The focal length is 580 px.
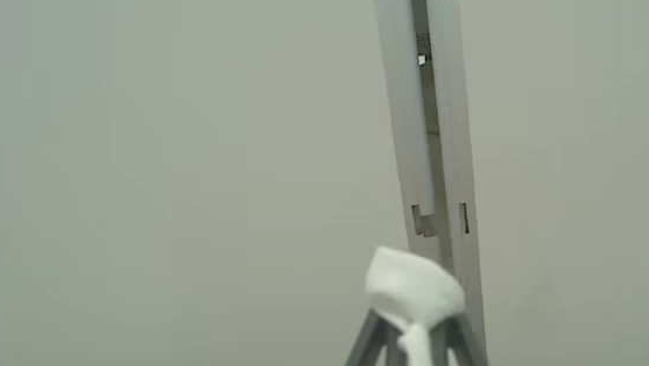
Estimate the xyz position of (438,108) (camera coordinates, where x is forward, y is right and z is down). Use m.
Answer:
(0.606, 0.119, -0.076)

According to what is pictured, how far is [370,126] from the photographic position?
0.65 metres

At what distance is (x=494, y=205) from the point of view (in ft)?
2.03

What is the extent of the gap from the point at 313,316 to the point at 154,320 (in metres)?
0.23

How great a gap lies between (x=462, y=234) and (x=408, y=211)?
0.215ft

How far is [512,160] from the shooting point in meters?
0.60

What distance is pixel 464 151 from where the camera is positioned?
0.61 meters

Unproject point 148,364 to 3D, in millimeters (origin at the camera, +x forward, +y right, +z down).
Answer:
(824, -250, 258)

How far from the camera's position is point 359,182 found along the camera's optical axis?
66.3 centimetres

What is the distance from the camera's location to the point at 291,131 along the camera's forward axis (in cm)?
67.2

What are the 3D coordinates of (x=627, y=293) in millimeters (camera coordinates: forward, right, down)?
(581, 326, 117)

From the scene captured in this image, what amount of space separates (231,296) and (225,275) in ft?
0.10

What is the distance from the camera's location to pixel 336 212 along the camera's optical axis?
0.68m

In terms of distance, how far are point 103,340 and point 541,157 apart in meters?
0.65

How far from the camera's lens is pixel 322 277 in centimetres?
70.5

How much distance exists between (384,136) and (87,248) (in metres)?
0.44

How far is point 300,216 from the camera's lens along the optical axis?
0.70 meters

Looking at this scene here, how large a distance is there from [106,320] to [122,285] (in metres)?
0.07
